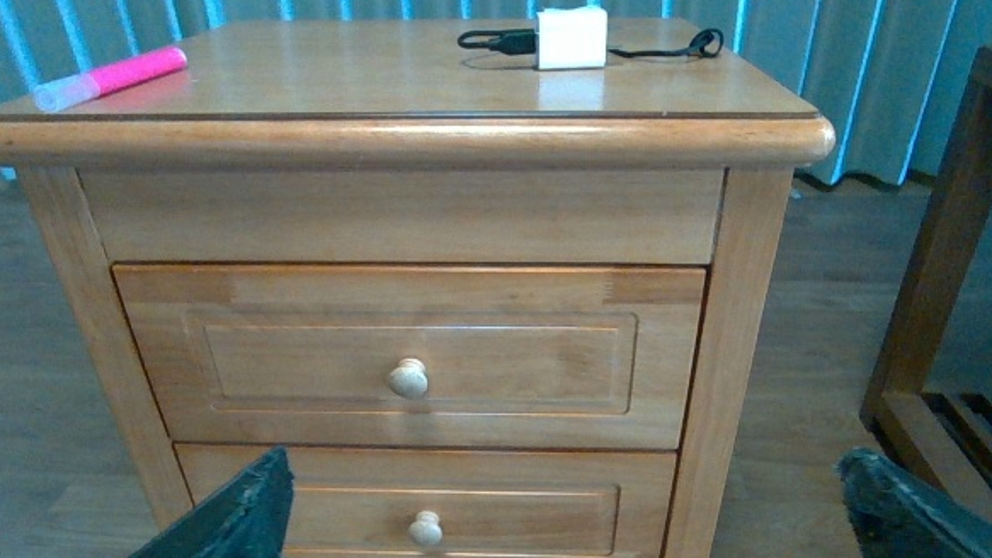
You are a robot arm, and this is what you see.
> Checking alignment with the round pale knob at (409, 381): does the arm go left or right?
left
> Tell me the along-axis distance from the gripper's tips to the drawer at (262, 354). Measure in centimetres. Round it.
around 30 centimetres
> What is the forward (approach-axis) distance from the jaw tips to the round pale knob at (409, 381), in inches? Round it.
around 11 inches
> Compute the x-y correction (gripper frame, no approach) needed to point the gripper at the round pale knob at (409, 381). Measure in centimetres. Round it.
left 7 centimetres, down 19 centimetres
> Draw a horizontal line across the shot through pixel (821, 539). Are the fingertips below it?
no
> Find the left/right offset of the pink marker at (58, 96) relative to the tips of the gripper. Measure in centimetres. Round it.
left 26 centimetres
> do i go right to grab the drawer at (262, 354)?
no
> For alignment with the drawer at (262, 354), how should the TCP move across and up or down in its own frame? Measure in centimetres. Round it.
left 17 centimetres, down 18 centimetres
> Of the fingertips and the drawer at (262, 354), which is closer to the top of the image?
the drawer at (262, 354)
